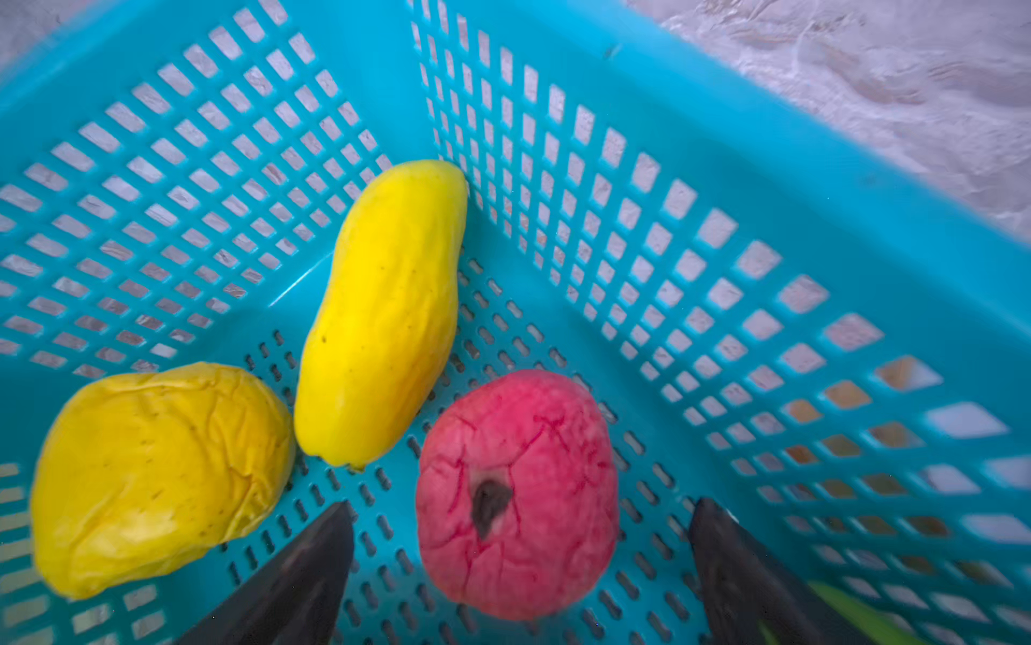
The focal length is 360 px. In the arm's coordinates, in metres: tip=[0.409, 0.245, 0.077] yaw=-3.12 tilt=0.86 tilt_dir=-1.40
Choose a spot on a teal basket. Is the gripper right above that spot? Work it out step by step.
Teal basket: pixel (785, 314)
Where the gripper would land: (513, 520)
Error right in the picture ≈ 0.065 m
Error up in the picture ≈ 0.041 m
Picture right, in the arm's axes = (cos(yaw), sin(yaw)) = (cos(-3.12), sin(-3.12)) = (-1.000, -0.022)
Picture up, in the arm's axes = (-sin(yaw), cos(yaw)) = (0.022, -1.000)
Move = error right * picture right + error up * picture up = 0.065 * (-1.000, -0.022) + 0.041 * (0.022, -1.000) = (-0.064, -0.042) m
New position = tip + move = (0.409, 0.245) + (-0.064, -0.042) = (0.345, 0.203) m
Length of the move = sqrt((-0.064)^2 + (-0.042)^2) = 0.077 m
Lined up (within 0.02 m)? 0.077 >= 0.02, so no
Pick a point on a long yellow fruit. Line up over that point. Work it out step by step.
Long yellow fruit: pixel (381, 337)
Where the gripper would land: (513, 520)
Error right in the picture ≈ -0.047 m
Error up in the picture ≈ 0.051 m
Picture right, in the arm's axes = (cos(yaw), sin(yaw)) = (cos(-3.12), sin(-3.12)) = (-1.000, -0.022)
Picture up, in the arm's axes = (-sin(yaw), cos(yaw)) = (0.022, -1.000)
Move = error right * picture right + error up * picture up = -0.047 * (-1.000, -0.022) + 0.051 * (0.022, -1.000) = (0.048, -0.050) m
New position = tip + move = (0.409, 0.245) + (0.048, -0.050) = (0.457, 0.195) m
Length of the move = sqrt(0.048^2 + (-0.050)^2) = 0.069 m
Already lined up (within 0.02 m)? 0.069 >= 0.02, so no
